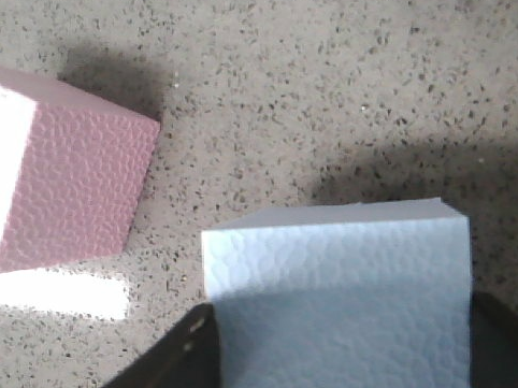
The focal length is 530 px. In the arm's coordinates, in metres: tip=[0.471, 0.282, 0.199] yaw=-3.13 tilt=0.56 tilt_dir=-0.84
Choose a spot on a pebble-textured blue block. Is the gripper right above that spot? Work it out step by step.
Pebble-textured blue block: at (343, 301)
Where the gripper would land: (352, 340)
Error right in the picture ≈ 0.002 m
Error up in the picture ≈ 0.010 m
Picture right, in the arm's axes = (cos(yaw), sin(yaw)) = (cos(-3.13), sin(-3.13)) = (-1.000, -0.012)
Picture up, in the arm's axes = (-sin(yaw), cos(yaw)) = (0.012, -1.000)
Move = error right × picture right + error up × picture up = 0.002 × (-1.000, -0.012) + 0.010 × (0.012, -1.000) = (-0.002, -0.010) m
Target = tip + move = (0.471, 0.282) + (-0.002, -0.010) = (0.469, 0.272) m
Distance to move = √((-0.002)² + (-0.010)²) = 0.010 m
Lined up (within 0.02 m)? 0.010 < 0.02, so yes
